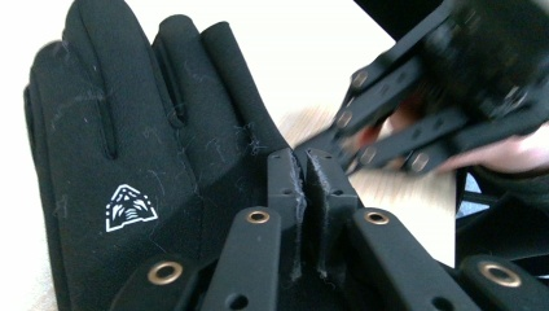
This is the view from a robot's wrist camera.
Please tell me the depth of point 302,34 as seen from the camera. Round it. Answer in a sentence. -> Point 302,34 lies at roughly 26 cm from the camera.
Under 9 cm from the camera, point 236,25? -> No.
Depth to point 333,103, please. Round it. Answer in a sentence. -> The camera is separated from point 333,103 by 23 cm.
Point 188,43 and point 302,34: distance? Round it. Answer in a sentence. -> Point 188,43 and point 302,34 sit about 12 cm from each other.
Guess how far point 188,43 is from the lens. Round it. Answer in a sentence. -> The distance from the camera to point 188,43 is 18 cm.
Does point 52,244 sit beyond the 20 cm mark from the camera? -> No.
